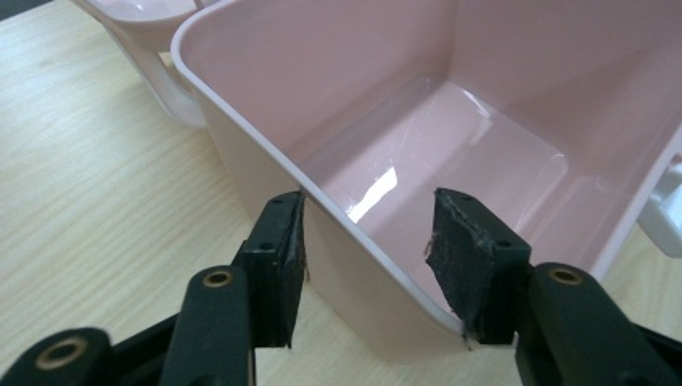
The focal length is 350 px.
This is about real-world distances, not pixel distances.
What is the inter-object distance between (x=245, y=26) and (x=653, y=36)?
0.711 ft

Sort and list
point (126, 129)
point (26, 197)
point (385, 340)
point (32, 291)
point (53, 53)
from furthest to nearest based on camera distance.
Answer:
point (53, 53)
point (126, 129)
point (26, 197)
point (32, 291)
point (385, 340)

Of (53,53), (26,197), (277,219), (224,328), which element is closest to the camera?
(224,328)

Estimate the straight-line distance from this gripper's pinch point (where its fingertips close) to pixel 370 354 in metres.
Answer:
0.112

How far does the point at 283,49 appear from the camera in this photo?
19.4 centimetres

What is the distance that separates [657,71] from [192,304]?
25.7 centimetres

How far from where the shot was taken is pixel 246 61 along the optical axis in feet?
0.599

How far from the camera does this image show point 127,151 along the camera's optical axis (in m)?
0.253

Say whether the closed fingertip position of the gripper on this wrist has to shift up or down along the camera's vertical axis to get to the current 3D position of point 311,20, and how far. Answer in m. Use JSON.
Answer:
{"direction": "up", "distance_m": 0.105}

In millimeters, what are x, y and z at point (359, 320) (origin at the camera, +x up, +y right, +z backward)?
(-62, 9, -170)

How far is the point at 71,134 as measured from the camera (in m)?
0.259

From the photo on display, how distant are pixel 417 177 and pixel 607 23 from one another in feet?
0.453

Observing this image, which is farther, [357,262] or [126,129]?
[126,129]

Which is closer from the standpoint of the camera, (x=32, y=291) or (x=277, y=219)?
(x=277, y=219)

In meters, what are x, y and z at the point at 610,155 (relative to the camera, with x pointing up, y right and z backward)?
(0.026, 0.180, -0.232)

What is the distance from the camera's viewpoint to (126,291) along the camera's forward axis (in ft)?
0.664

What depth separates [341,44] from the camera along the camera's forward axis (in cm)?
22.0

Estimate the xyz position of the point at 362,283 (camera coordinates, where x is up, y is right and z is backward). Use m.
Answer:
(-0.028, 0.007, -0.110)

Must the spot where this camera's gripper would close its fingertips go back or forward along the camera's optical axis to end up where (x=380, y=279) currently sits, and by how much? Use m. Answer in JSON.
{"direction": "back", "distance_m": 0.021}

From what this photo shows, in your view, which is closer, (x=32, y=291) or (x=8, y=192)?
(x=32, y=291)

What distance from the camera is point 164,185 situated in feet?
0.788

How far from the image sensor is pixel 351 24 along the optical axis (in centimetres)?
21.6

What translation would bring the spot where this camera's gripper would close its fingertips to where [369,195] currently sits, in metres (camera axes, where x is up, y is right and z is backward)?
(0.006, 0.009, -0.117)

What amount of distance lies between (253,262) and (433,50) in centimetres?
26.1

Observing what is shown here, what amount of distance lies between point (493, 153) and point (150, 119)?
260mm

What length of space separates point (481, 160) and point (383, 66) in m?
0.099

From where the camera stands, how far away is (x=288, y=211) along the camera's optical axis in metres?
0.088
